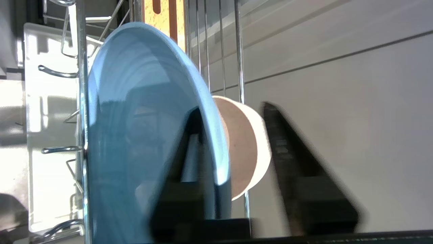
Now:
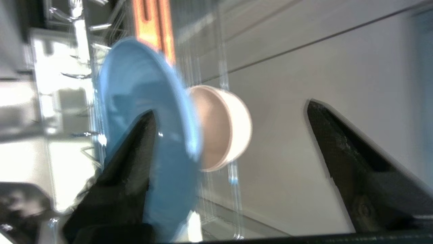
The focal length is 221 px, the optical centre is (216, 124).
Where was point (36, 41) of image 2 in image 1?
[29, 37]
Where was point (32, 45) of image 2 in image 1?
[24, 41]
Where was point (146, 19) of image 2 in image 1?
[155, 11]
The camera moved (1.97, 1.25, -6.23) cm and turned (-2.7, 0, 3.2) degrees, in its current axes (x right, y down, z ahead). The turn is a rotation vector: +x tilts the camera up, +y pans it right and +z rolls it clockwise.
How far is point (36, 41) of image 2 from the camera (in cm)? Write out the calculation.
Match in image 1: (29, 37)
Lens distortion: small
Corrected for the turn = (29, 37) rotated by (2.7, 0, -3.2) degrees = (21, 36)
Disparity in x = 21 − 36 = -15 px
Pixels from centre = 21 − 216 = -195 px
Depth = (focal length × move right − pixels from centre × move ahead) / disparity = (221 × 1.97 − (-195) × (-6.23)) / (-15) = (435.37 − 1214.85) / (-15) = -779.48 / (-15) = 52.0 cm
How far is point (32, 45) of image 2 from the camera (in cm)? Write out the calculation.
Match in image 1: (24, 41)
Lens distortion: small
Corrected for the turn = (24, 41) rotated by (2.7, 0, -3.2) degrees = (16, 40)
Disparity in x = 16 − 32 = -16 px
Pixels from centre = 16 − 216 = -200 px
Depth = (focal length × move right − pixels from centre × move ahead) / disparity = (221 × 1.97 − (-200) × (-6.23)) / (-16) = (435.37 − 1246) / (-16) = -810.63 / (-16) = 50.7 cm
